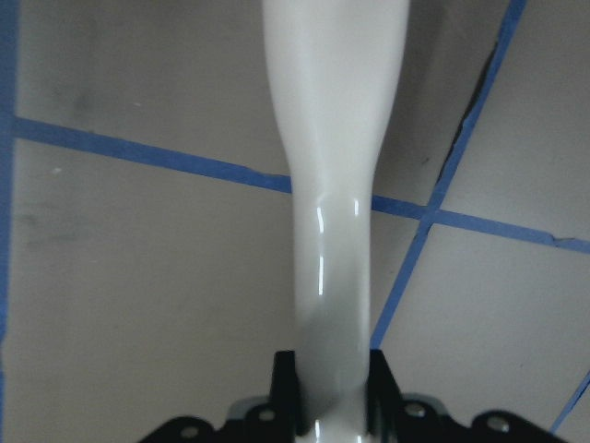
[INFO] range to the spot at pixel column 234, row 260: 10.0 inches
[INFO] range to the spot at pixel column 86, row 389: 10.5 inches
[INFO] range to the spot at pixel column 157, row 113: 8.2 inches
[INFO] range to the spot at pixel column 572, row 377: 15.2 inches
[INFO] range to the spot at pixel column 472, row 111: 9.7 inches
